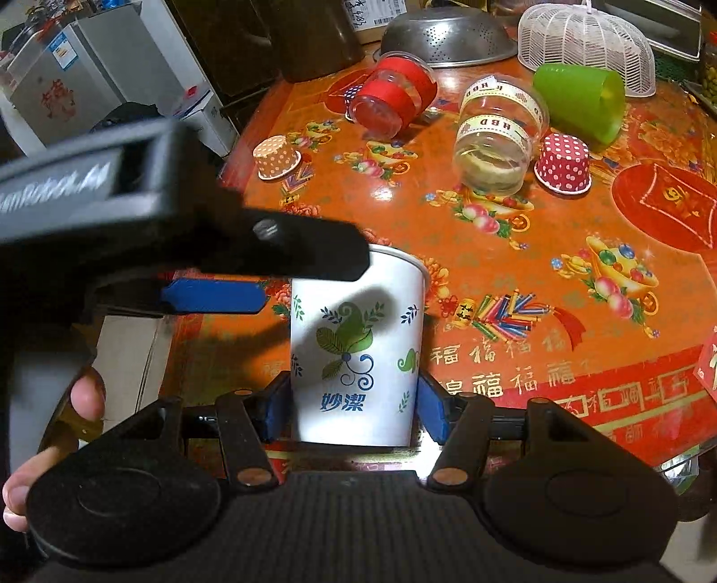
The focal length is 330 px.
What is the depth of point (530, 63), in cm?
32.4
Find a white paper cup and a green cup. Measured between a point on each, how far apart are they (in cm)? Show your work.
White paper cup: pixel (356, 354), depth ≈ 11.5 cm
Green cup: pixel (582, 101), depth ≈ 19.5 cm
Offset across the image ≈ 26.8 cm
Depth offset = 19.5 − 11.5 = 8.0 cm
Total distance = √(offset across the image² + depth offset²) = √(26.8² + 8.0²) = 28.0 cm
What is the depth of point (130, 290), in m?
0.127
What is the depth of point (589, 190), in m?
0.206
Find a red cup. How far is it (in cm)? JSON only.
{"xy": [395, 101], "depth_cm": 25.7}
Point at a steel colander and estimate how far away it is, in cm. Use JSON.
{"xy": [448, 35], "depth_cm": 36.6}
